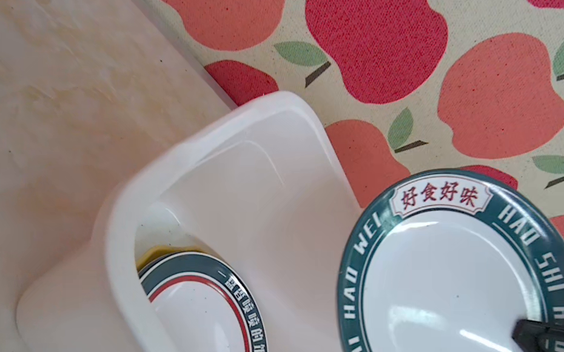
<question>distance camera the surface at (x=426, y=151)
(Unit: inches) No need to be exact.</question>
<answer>about 25 inches</answer>
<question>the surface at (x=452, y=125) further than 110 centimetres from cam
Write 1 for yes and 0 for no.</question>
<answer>0</answer>
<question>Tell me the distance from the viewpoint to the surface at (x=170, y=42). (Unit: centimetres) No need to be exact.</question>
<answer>about 50 centimetres</answer>
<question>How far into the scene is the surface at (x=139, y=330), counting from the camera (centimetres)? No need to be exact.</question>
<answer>about 15 centimetres</answer>
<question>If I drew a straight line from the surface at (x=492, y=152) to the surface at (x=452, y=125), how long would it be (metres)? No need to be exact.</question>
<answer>about 0.08 metres</answer>
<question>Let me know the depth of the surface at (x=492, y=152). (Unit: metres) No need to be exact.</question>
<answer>about 0.62 metres</answer>
